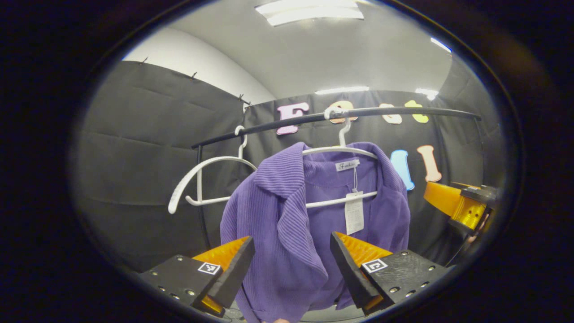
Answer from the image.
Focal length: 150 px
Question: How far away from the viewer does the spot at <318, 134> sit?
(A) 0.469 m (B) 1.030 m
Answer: B

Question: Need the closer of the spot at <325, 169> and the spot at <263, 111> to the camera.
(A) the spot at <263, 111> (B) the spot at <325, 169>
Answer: B

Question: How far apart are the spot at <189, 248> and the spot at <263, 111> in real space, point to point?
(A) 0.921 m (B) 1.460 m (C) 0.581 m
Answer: B

